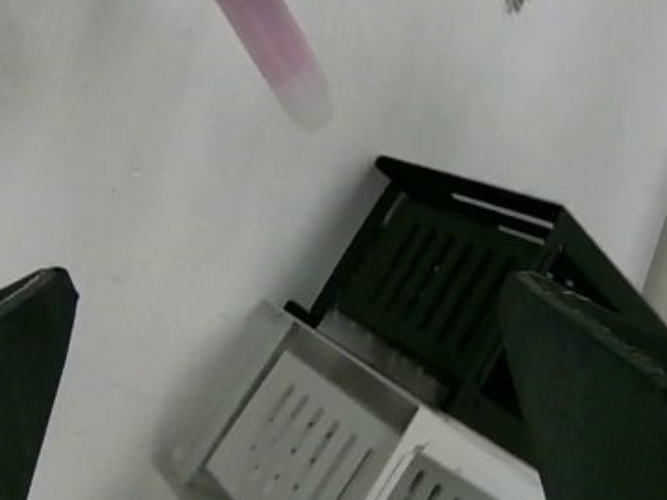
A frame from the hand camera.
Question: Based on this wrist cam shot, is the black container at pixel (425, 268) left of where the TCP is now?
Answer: no

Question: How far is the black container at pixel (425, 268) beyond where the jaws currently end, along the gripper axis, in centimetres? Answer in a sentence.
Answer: Only counting the approach direction, the black container at pixel (425, 268) is forward of the fingertip plane by 12.7 centimetres.

